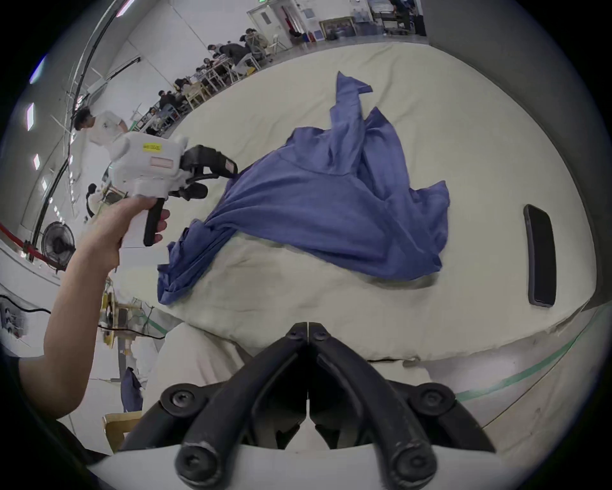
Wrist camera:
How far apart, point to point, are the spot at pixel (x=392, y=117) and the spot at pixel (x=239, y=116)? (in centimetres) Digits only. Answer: 52.8
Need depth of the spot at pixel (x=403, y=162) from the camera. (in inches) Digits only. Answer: 9.6
